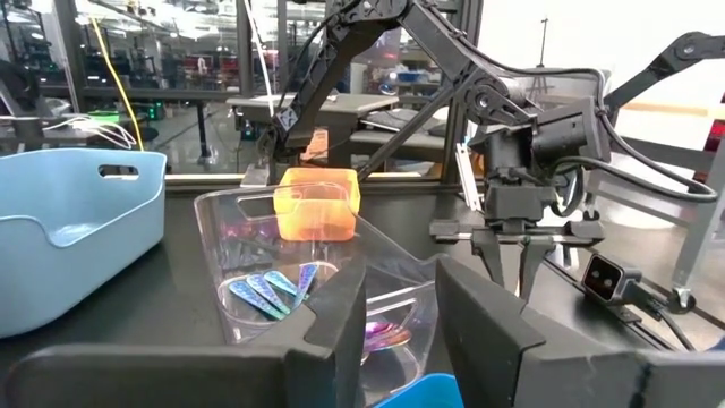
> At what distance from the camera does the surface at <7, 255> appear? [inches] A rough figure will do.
Approximately 12 inches.
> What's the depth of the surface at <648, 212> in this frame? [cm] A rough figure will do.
Approximately 225 centimeters.
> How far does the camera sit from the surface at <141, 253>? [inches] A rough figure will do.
Approximately 19 inches.
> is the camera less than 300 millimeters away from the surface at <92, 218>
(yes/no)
No.
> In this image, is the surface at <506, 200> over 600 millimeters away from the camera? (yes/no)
No.
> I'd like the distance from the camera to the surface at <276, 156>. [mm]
Approximately 734 millimeters.
